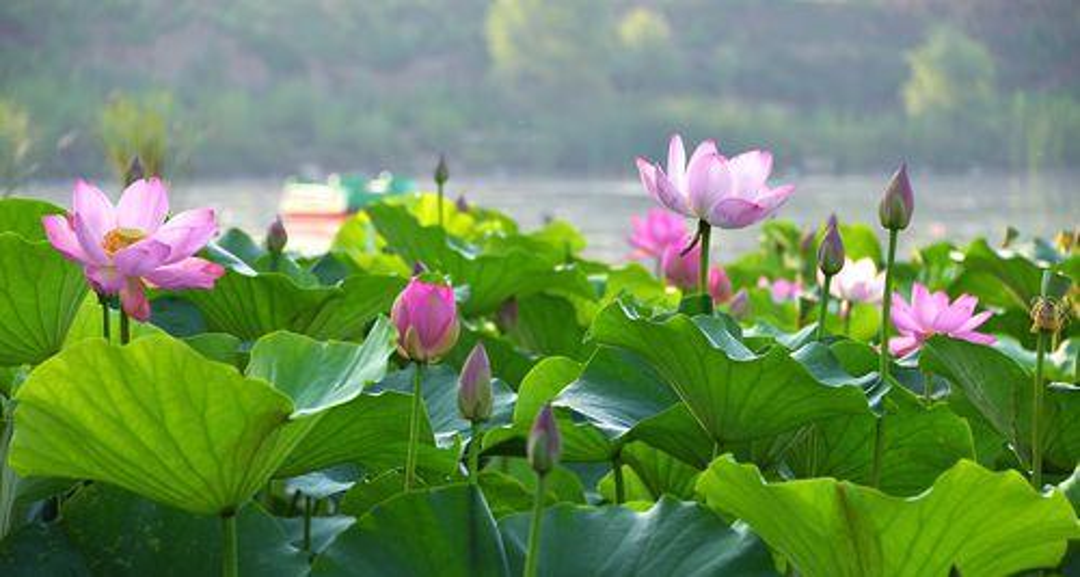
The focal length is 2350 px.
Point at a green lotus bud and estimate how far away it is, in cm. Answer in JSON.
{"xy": [476, 387], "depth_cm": 271.0}
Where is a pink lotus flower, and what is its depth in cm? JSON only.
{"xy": [135, 243], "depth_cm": 284.3}
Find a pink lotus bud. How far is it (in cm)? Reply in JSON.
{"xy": [426, 320], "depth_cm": 282.1}
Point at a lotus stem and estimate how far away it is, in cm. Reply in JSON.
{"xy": [1037, 413], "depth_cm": 280.4}
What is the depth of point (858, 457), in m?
3.014
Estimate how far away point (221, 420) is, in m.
2.501
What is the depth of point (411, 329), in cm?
282.0
